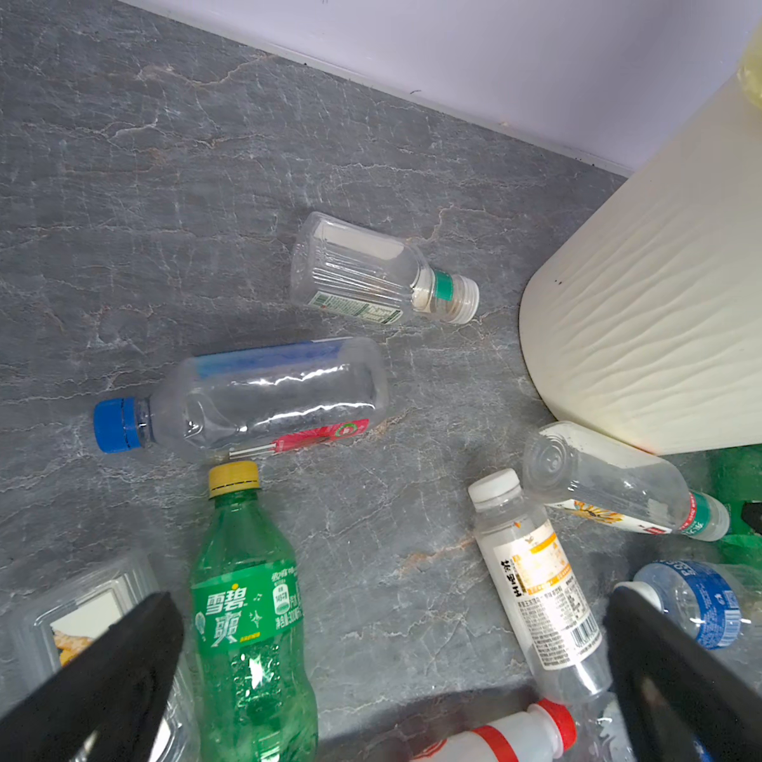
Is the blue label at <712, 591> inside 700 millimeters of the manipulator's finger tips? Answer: Yes.
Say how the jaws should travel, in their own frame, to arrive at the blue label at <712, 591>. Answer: 269 millimeters to the right, 213 millimeters down, 172 millimeters forward.
